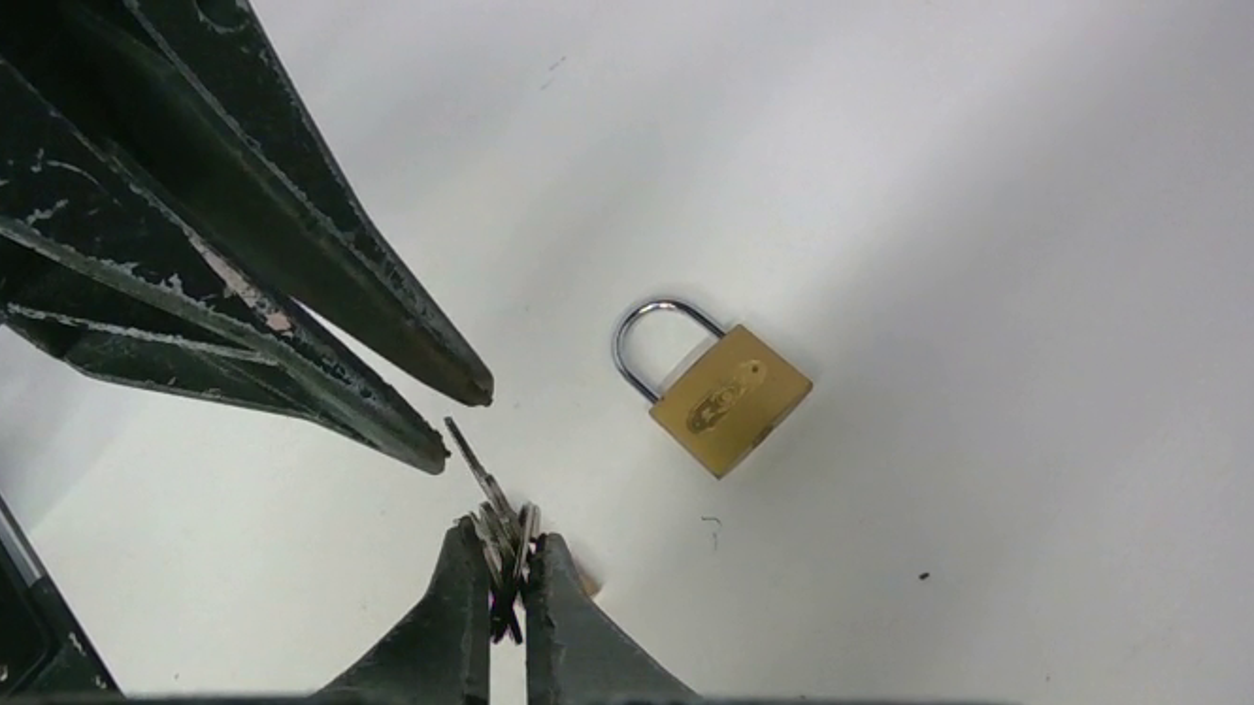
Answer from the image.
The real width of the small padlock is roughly 0.066 m.
